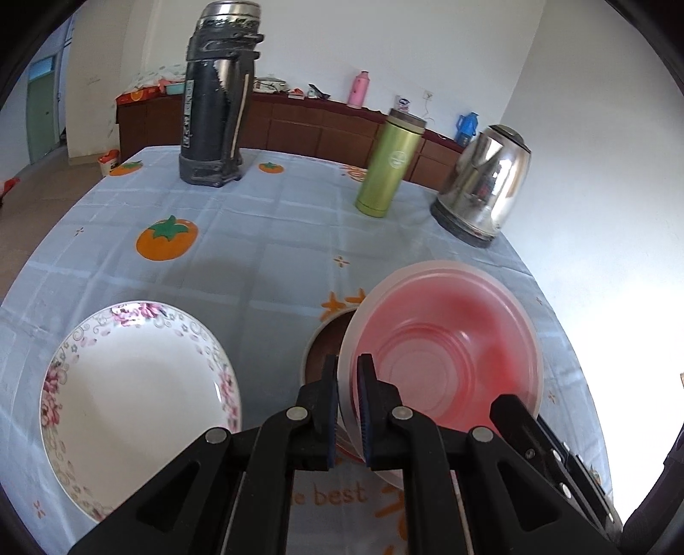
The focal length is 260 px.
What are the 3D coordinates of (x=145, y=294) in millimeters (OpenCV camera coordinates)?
(-210, 1, 218)

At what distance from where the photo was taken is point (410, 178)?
2038 mm

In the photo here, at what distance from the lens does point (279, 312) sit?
256mm

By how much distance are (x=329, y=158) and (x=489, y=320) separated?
211.9cm

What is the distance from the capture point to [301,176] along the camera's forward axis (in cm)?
47.6

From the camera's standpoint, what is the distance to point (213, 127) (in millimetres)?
312

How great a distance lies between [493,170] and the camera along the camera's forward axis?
39.3 cm

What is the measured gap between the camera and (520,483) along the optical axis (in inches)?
1.76

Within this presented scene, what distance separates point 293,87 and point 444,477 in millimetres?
2525

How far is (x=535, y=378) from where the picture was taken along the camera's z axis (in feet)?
0.373

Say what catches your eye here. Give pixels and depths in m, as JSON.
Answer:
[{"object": "dark flask", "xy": [214, 107], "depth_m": 0.288}, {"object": "table", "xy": [265, 239], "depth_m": 0.322}, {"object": "steel bowl", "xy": [321, 346], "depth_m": 0.182}, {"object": "green tumbler", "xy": [385, 171], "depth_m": 0.379}, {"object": "steel kettle", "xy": [483, 188], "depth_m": 0.425}, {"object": "white floral plate", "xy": [137, 384], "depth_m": 0.156}]

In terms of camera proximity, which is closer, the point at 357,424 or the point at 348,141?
the point at 357,424

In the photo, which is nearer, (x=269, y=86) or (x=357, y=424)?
(x=357, y=424)

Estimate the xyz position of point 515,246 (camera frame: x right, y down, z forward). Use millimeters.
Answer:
(1370, -383, 1771)

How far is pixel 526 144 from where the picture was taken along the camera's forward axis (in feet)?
5.162

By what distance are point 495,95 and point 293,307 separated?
2.832 meters

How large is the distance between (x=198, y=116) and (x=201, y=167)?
91 mm

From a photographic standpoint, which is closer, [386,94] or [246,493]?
[246,493]
